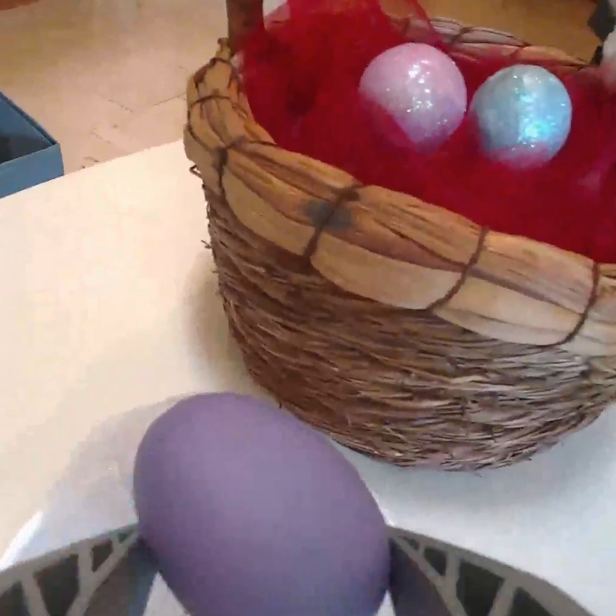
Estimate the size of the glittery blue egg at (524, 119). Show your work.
Actual size: about 4.0 cm
Opposite edges: (506, 67), (540, 164)
Size in the image = sqrt((540 - 506)^2 + (164 - 67)^2) = 103 px
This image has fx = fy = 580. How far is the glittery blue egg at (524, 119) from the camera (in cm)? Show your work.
Depth = focal length * actual size / size in the image = 580 * 4.0 / 103 = 22.5 cm
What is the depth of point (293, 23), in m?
0.236
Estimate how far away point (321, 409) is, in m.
0.246
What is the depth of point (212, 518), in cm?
10.5
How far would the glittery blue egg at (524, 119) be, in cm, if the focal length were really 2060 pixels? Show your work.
Depth = focal length * actual size / size in the image = 2060 * 4.0 / 103 = 80.0 cm
